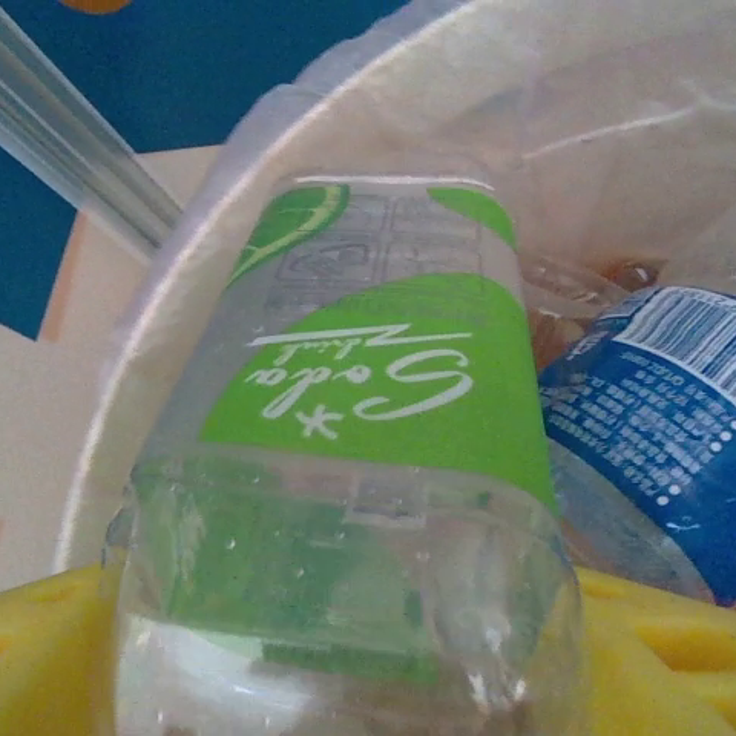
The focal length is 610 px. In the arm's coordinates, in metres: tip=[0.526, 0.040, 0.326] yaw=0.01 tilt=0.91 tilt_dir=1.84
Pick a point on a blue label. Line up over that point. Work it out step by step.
Blue label: pixel (684, 414)
Going straight down, the gripper lands at: (326, 591)
Offset right in the picture ≈ 0.061 m
Offset up in the picture ≈ 0.030 m
Picture right, in the arm's axes = (cos(yaw), sin(yaw)) = (cos(0.01), sin(0.01)) = (1.000, 0.010)
Picture up, in the arm's axes = (-sin(yaw), cos(yaw)) = (-0.010, 1.000)
Move = offset right × picture right + offset up × picture up = 0.061 × (1.000, 0.010) + 0.030 × (-0.010, 1.000) = (0.061, 0.031) m
Target = tip + move = (0.526, 0.040) + (0.061, 0.031) = (0.587, 0.071) m
Distance to move = √(0.061² + 0.031²) = 0.068 m
Lined up before the move (within 0.02 m)? 0.068 ≥ 0.02, so no
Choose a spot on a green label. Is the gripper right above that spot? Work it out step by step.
Green label: pixel (377, 399)
Going straight down, the gripper lands at: (326, 591)
Offset right in the picture ≈ 0.014 m
Offset up in the picture ≈ 0.023 m
Picture right, in the arm's axes = (cos(yaw), sin(yaw)) = (cos(0.01), sin(0.01)) = (1.000, 0.010)
Picture up, in the arm's axes = (-sin(yaw), cos(yaw)) = (-0.010, 1.000)
Move = offset right × picture right + offset up × picture up = 0.014 × (1.000, 0.010) + 0.023 × (-0.010, 1.000) = (0.014, 0.023) m
Target = tip + move = (0.526, 0.040) + (0.014, 0.023) = (0.540, 0.063) m
Distance to move = √(0.014² + 0.023²) = 0.027 m
Lined up (within 0.02 m)? 0.027 ≥ 0.02, so no
